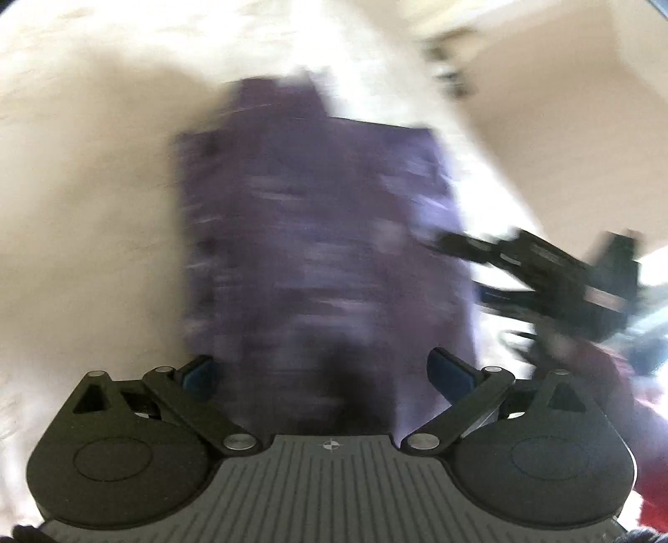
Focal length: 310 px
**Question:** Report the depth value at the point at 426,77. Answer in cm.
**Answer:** Roughly 67.1 cm

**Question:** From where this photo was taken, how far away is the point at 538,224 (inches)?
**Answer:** Roughly 55.7 in

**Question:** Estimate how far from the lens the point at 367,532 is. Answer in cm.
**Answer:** Roughly 3.9 cm

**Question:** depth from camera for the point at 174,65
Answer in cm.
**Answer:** Roughly 14.4 cm

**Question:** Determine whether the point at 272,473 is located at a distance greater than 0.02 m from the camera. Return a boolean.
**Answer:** True

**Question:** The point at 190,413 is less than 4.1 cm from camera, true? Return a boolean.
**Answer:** False

